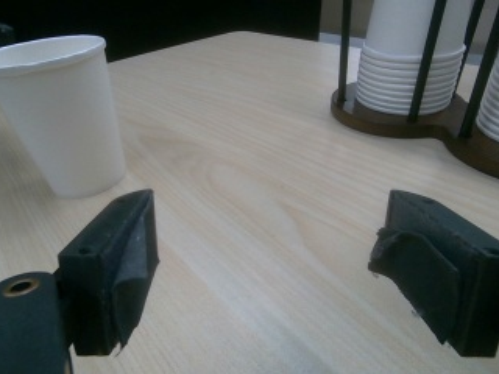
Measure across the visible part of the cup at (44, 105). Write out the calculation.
Actual size: about 10.8 cm
Opposite edges: (34, 41), (59, 195)
Size in pixels = sqrt((59 - 34)^2 + (195 - 41)^2) = 156 px
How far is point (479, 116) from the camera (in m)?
0.239
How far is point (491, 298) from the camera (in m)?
0.060
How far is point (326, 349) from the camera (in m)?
0.132
